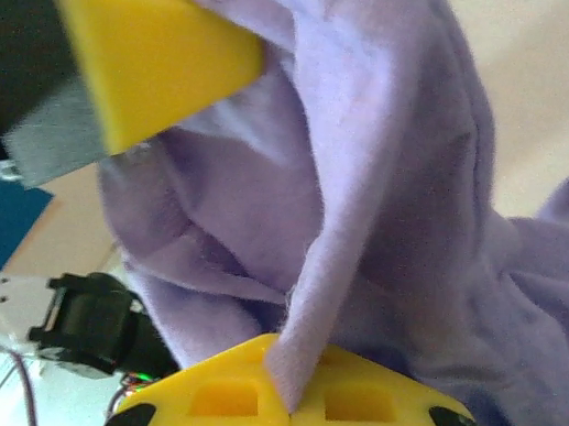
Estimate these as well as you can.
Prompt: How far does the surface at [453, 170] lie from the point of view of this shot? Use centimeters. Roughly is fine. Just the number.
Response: 8

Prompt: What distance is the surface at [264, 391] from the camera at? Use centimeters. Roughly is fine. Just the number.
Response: 7

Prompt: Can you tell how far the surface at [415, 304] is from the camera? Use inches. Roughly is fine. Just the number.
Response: 4

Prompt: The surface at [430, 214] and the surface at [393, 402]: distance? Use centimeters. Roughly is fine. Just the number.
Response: 4

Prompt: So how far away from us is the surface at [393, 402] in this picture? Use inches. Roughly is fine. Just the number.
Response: 3

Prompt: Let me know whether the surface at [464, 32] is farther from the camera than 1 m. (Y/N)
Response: N

